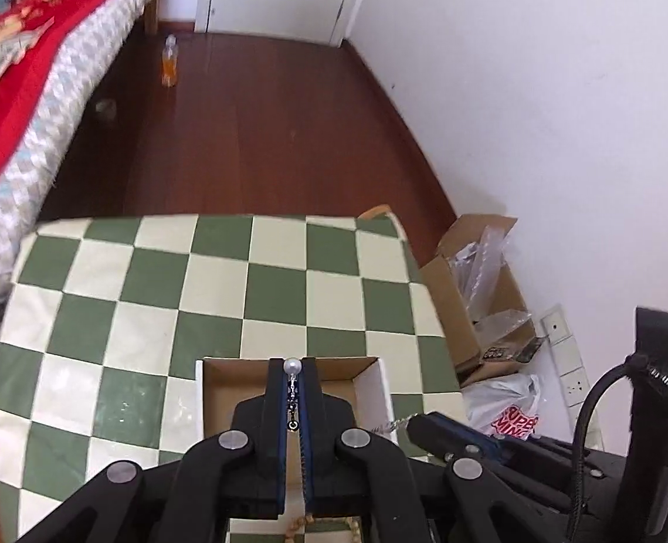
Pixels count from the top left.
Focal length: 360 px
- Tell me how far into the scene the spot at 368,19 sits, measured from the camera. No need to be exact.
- 169 centimetres
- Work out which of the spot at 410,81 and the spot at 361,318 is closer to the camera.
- the spot at 361,318
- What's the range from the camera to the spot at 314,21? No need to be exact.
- 181 centimetres
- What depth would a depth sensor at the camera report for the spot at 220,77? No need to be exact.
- 142 centimetres
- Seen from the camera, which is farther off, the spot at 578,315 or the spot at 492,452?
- the spot at 578,315
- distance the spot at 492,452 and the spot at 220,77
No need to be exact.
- 170 centimetres
